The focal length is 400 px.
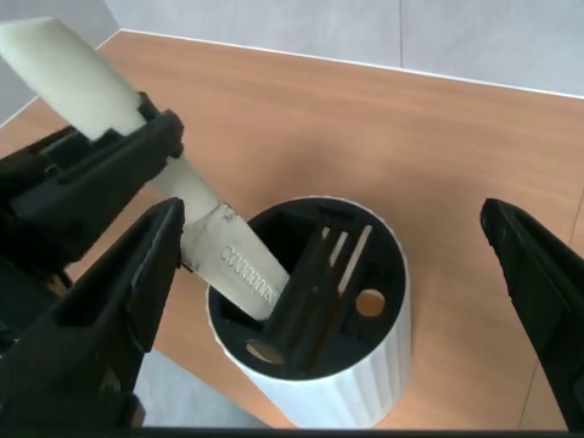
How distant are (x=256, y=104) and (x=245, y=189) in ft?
0.726

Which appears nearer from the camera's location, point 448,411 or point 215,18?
point 448,411

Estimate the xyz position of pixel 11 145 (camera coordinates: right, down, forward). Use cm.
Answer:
(-65.6, -17.2, 95.1)

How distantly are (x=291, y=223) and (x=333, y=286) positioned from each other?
0.072 metres

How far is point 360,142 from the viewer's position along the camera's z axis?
26.35 inches

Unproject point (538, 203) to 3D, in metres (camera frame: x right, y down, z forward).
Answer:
(0.327, -0.020, 0.516)

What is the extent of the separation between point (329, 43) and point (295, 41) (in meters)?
0.081

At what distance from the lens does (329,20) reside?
2.318ft

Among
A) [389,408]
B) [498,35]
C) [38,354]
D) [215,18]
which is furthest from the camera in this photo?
[215,18]

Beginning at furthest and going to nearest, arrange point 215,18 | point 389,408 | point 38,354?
point 215,18 > point 389,408 > point 38,354

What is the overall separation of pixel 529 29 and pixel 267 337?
1.818 feet

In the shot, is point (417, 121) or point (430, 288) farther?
point (417, 121)

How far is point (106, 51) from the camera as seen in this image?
1.039 m

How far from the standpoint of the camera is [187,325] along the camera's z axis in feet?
1.683

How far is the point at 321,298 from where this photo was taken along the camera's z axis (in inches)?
11.21

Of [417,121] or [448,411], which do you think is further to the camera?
[417,121]

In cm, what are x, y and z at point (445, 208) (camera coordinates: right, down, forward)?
(21.2, -1.4, 54.4)

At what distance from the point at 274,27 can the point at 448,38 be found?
34.4 centimetres

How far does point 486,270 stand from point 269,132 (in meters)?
0.446

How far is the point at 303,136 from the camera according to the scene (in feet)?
2.334

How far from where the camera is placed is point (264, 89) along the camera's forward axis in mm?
807

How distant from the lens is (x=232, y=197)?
647 millimetres

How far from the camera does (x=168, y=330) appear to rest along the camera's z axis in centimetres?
51.4
